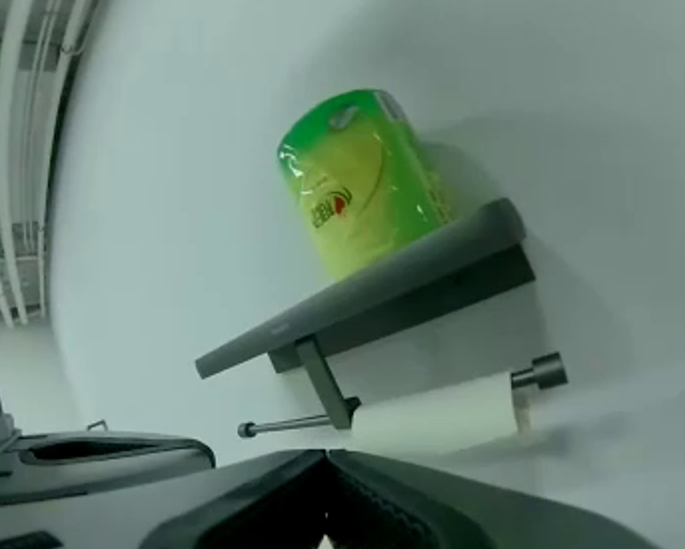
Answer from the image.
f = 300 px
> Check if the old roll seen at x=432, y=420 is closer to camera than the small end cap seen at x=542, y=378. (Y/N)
N.
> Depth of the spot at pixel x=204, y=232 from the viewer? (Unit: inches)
15.3 in.
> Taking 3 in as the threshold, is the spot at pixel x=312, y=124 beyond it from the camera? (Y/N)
Y.
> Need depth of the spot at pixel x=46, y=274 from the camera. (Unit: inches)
73.6 in.
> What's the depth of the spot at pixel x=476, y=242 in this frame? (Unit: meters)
0.123 m.
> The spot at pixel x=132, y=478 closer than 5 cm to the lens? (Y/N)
N.
